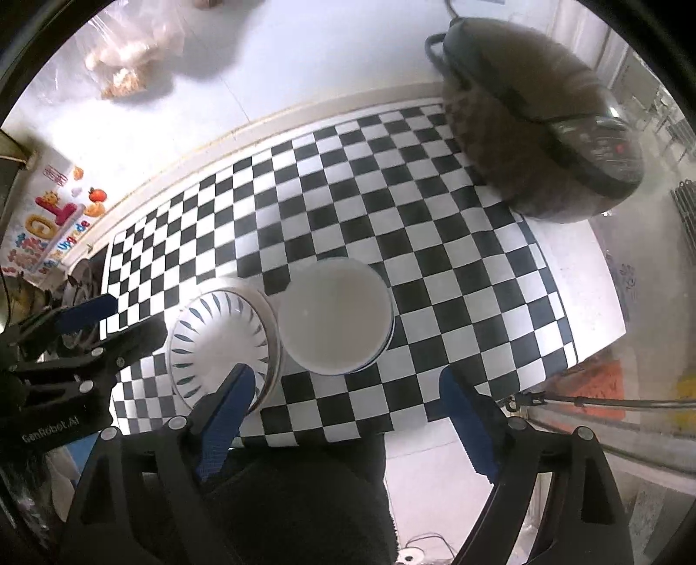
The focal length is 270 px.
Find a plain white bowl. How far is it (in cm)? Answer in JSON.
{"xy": [337, 312], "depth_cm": 23.1}
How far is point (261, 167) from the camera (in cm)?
43.5
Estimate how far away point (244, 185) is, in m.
0.432
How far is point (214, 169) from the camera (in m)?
0.470
